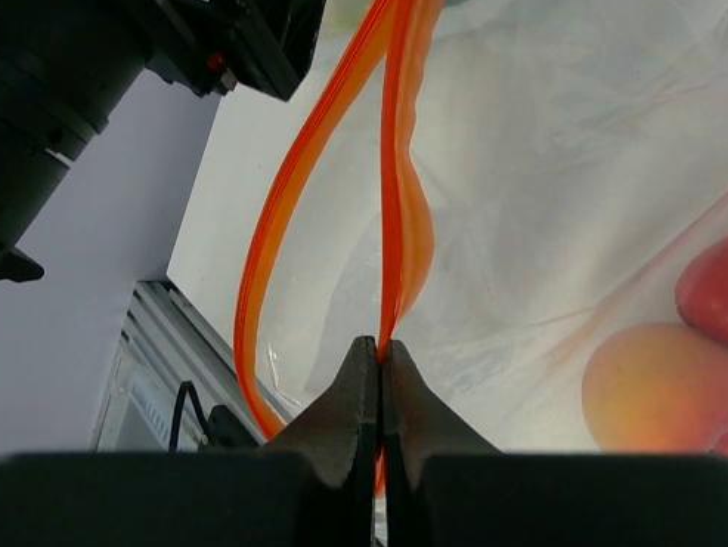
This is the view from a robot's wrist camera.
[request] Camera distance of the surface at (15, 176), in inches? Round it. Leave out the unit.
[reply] 8
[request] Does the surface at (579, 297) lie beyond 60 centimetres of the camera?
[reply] no
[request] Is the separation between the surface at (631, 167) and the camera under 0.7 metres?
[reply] yes
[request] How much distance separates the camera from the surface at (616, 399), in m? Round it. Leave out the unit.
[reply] 0.32
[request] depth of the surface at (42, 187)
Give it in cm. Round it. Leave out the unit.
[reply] 22
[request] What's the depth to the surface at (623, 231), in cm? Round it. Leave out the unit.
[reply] 32
